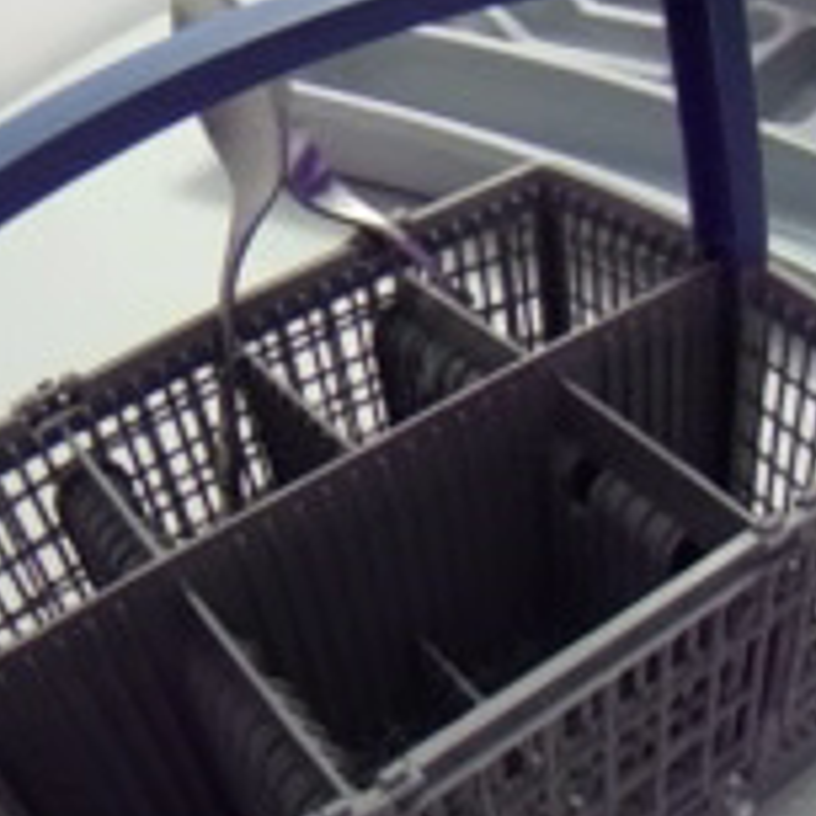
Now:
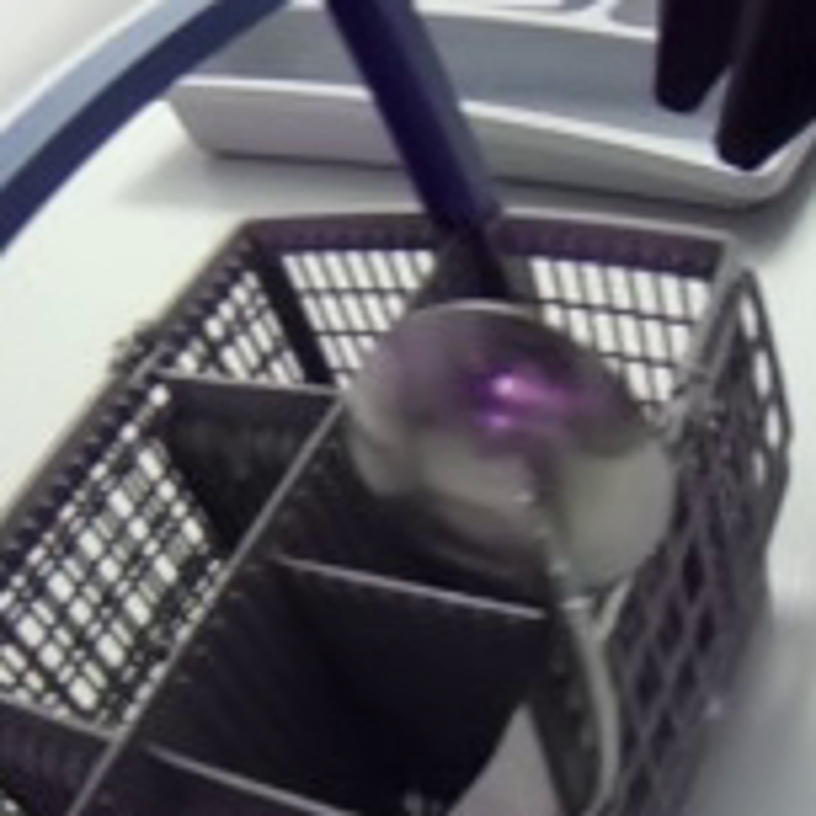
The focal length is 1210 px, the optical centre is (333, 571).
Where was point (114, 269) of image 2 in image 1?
[163, 263]
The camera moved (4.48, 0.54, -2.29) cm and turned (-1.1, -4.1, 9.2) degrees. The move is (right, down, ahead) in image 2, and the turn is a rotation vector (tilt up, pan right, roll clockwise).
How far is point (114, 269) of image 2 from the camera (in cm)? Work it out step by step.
Match in image 1: (163, 263)
Lens distortion: too large to triangulate
Depth by eye ≈ 59.1 cm
